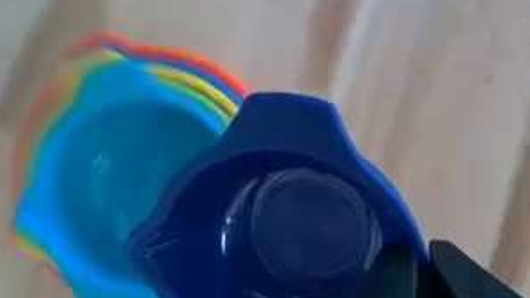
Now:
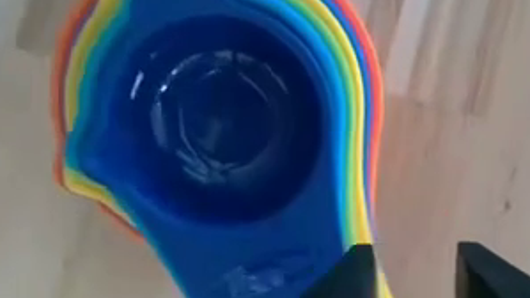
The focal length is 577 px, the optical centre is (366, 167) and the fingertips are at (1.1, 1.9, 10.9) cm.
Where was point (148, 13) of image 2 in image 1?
[92, 105]
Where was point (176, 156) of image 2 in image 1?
[103, 218]
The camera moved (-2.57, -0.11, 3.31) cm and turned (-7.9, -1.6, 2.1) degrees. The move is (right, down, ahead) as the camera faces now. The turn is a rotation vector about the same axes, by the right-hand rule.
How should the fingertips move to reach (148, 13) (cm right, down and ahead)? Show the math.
Match in image 1: (92, 105)
Lens distortion: small
Without the rotation = (92, 105) rotated by (7.9, 1.6, -2.1) degrees = (102, 34)
Disparity in x = 102 - 148 = -46 px
Pixels from centre = 102 - 366 = -264 px
Depth = (focal length * move right - pixels from centre * move ahead) / disparity = (577 * (-2.57) - (-264) * 3.31) / (-46) = (-1482.89 - (-873.84)) / (-46) = -609.05 / (-46) = 13.2 cm
Right of the camera = (x - centre x) * depth / focal length = (148 - 366) * 13.2 / 577 = -5.0 cm
Down from the camera = (y - centre y) * depth / focal length = (13 - 167) * 13.2 / 577 = -3.5 cm
From the fingertips = (right, down, depth) - fingertips = (-5.0, -3.5, 13.2) - (1.1, 1.9, 10.9) = (-6.1, -5.4, 2.3) cm
Between the fingers? no
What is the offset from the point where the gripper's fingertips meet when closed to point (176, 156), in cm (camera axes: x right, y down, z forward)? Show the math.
Match in image 1: (103, 218)
Lens distortion: small
Without the rotation = (103, 218) rotated by (7.9, 1.6, -2.1) degrees = (124, 147)
Disparity in x = 124 - 176 = -52 px
Pixels from centre = 124 - 366 = -242 px
Depth = (focal length * move right - pixels from centre * move ahead) / disparity = (577 * (-2.57) - (-242) * 3.31) / (-52) = (-1482.89 - (-801.02)) / (-52) = -681.87 / (-52) = 13.1 cm
Right of the camera = (x - centre x) * depth / focal length = (176 - 366) * 13.1 / 577 = -4.3 cm
Down from the camera = (y - centre y) * depth / focal length = (156 - 167) * 13.1 / 577 = -0.2 cm
From the fingertips = (right, down, depth) - fingertips = (-4.3, -0.2, 13.1) - (1.1, 1.9, 10.9) = (-5.4, -2.1, 2.2) cm
Between the fingers? no
